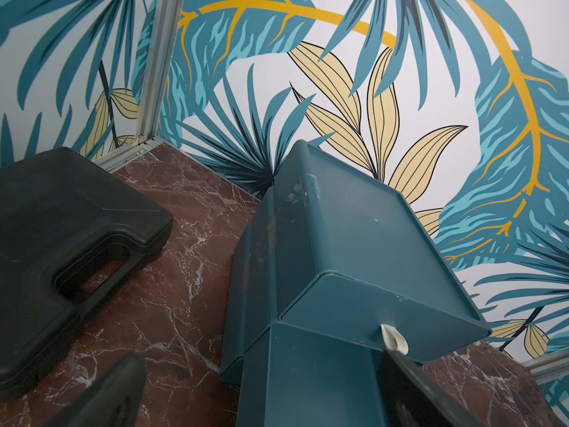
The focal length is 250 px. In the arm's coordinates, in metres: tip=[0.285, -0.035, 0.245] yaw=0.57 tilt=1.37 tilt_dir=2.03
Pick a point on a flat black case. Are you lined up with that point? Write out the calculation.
Flat black case: at (3, 261)
Going straight down, the gripper lands: below the image
Gap right in the image ~ -0.170 m
Gap up in the image ~ 0.111 m
Image right, in the arm's axes = (cos(yaw), sin(yaw)) = (cos(0.57), sin(0.57)) = (0.842, 0.540)
Image up, in the arm's axes = (-sin(yaw), cos(yaw)) = (-0.540, 0.842)
Move = gap right * image right + gap up * image up = -0.170 * (0.842, 0.540) + 0.111 * (-0.540, 0.842) = (-0.203, 0.002) m
Target = tip + move = (0.285, -0.035) + (-0.203, 0.002) = (0.082, -0.033) m
Distance to move = sqrt((-0.203)**2 + 0.002**2) = 0.203 m
Lined up (within 0.02 m)? 0.203 >= 0.02, so no
